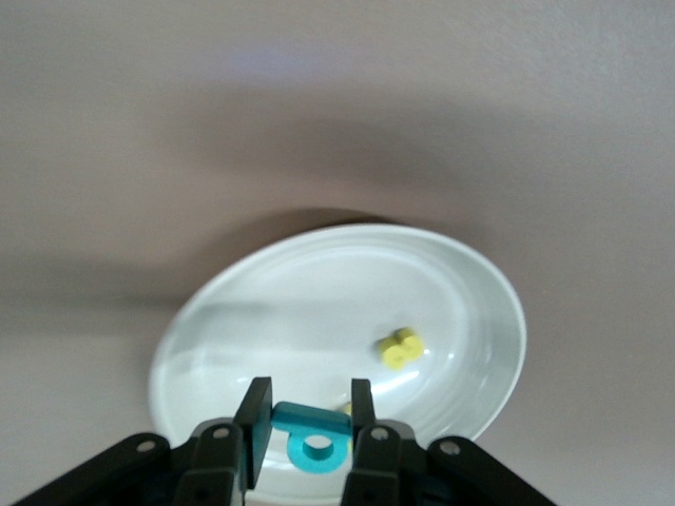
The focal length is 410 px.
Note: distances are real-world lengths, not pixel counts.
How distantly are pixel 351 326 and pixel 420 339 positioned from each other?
0.139ft

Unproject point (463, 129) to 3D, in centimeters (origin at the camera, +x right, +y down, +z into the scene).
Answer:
(5.7, -5.8, 18.7)

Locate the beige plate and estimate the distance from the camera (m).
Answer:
(265, 316), 0.211 m

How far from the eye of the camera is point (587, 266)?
241 millimetres

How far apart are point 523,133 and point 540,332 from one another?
13.4cm

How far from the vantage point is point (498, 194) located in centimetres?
20.7

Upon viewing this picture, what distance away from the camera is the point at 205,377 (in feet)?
0.713

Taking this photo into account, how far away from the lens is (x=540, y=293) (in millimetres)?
244

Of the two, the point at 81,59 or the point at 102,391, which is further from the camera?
the point at 102,391

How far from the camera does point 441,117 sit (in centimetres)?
18.2

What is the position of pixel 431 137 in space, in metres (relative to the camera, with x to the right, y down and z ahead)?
(0.042, -0.054, 0.186)

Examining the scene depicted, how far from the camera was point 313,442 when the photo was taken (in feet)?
0.533

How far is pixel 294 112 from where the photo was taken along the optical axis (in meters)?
0.170

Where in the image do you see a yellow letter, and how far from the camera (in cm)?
(402, 347), 23.1 cm

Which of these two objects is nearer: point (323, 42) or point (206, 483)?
point (206, 483)

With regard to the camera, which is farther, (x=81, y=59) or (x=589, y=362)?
(x=589, y=362)

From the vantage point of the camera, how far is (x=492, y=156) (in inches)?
7.72

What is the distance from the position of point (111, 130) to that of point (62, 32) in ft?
0.115

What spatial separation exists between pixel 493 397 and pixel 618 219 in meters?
0.127
